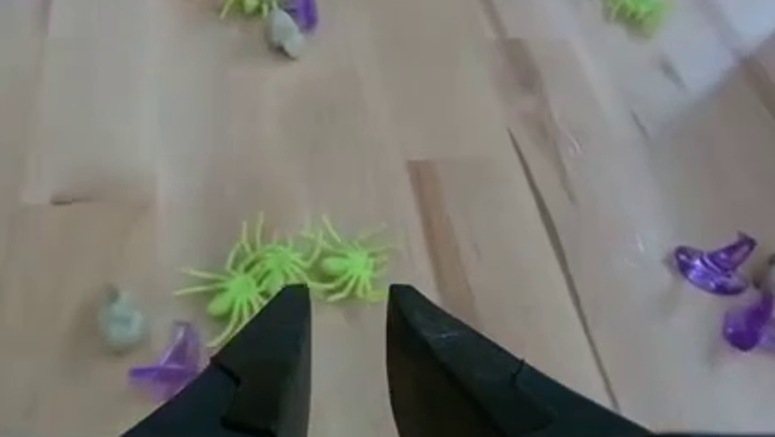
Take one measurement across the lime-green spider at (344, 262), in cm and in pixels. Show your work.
True size: about 2.0 cm
Opposite edges: (323, 259), (383, 268)
Size in pixels = sqrt((383 - 323)^2 + (268 - 259)^2) = 61 px
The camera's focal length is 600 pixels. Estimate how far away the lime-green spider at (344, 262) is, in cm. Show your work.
Distance from the camera = focal length * true size / size in pixels = 600 * 2.0 / 61 = 19.7 cm
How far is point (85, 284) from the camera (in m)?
0.177
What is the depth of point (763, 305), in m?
0.195
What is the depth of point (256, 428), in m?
0.060
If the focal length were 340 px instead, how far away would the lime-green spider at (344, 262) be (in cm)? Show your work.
Distance from the camera = focal length * true size / size in pixels = 340 * 2.0 / 61 = 11.1 cm
